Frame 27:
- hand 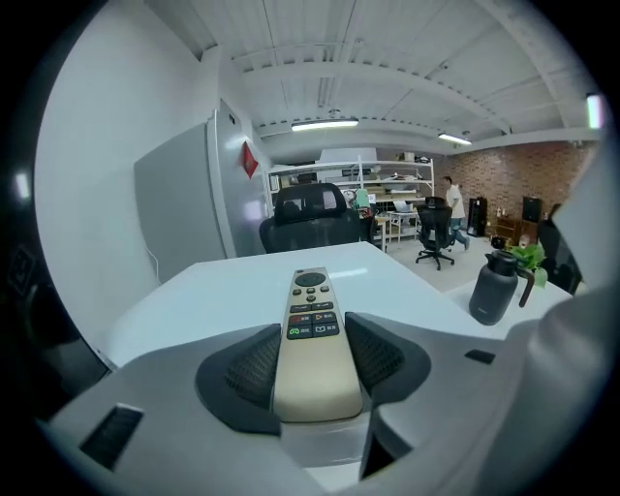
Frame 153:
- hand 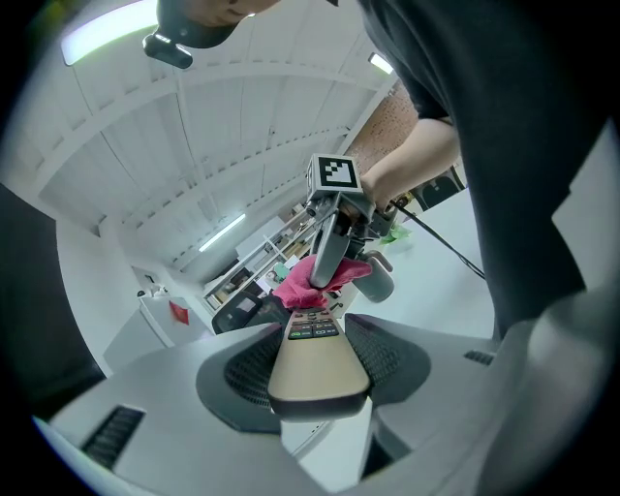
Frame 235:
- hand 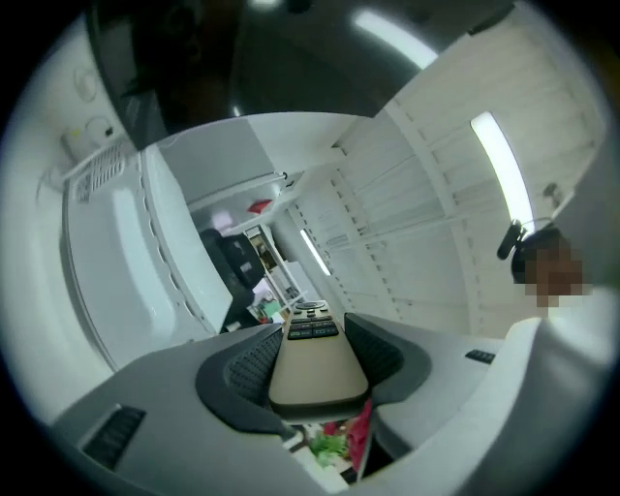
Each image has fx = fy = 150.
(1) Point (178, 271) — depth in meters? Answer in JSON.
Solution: {"answer_m": 0.17}
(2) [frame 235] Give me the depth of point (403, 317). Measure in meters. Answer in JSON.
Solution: {"answer_m": 2.53}
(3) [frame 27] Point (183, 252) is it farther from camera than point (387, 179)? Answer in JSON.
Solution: {"answer": false}
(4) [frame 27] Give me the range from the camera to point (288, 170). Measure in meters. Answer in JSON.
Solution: {"answer_m": 2.89}
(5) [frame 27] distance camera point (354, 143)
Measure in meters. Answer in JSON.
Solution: {"answer_m": 3.03}
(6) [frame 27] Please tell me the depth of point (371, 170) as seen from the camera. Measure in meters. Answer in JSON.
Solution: {"answer_m": 3.08}
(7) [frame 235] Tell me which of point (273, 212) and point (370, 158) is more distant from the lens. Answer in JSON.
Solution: {"answer": "point (273, 212)"}
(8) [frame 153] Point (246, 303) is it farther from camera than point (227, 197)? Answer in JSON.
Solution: {"answer": false}
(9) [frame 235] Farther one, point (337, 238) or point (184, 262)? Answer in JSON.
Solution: {"answer": "point (337, 238)"}
